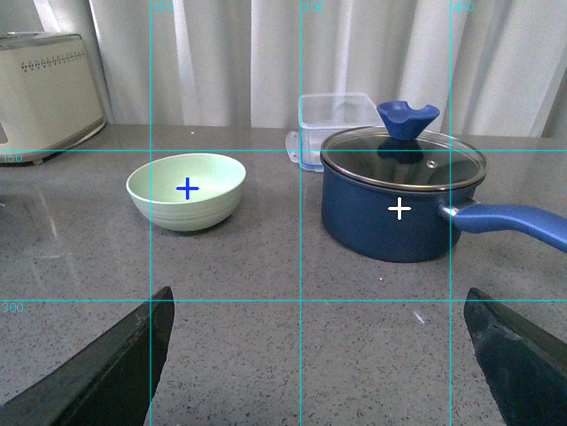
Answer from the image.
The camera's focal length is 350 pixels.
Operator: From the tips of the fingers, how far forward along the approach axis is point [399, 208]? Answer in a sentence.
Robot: The remaining forward travel before the fingers are even with point [399, 208] is 210 millimetres.
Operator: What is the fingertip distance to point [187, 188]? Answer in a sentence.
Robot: The gap between the jaw tips and point [187, 188] is about 400 millimetres.
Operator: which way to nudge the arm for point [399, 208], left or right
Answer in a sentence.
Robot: Horizontally, point [399, 208] is offset from the gripper to the right.
